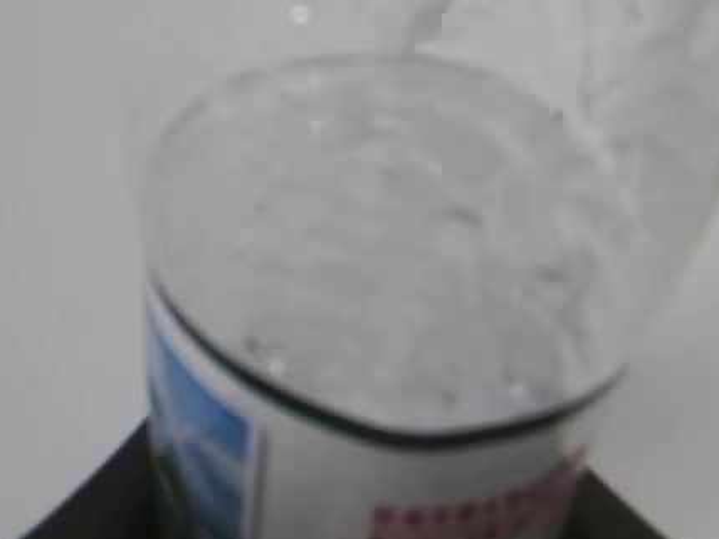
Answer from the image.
Quick check: how far is point (682, 328) from point (645, 476)?
a: 16.0 centimetres
b: 8.4 centimetres
c: 4.4 centimetres
c
Point (645, 476) — depth?
a: 22.5 centimetres
b: 11.1 centimetres
c: 7.7 centimetres
d: 15.8 centimetres
a
How far is point (12, 407) from where the picture was taken?
a: 33.1 centimetres
b: 63.4 centimetres
a
Measure the straight-line distance from point (36, 373) to point (661, 361).
a: 39.3 centimetres
b: 23.5 centimetres
b
Estimate how far from the lens point (602, 521) is.
a: 9.0 centimetres
b: 3.8 centimetres
c: 5.9 centimetres
d: 13.8 centimetres
a
Range to point (661, 361)?
a: 16.2 centimetres
b: 23.9 centimetres
b
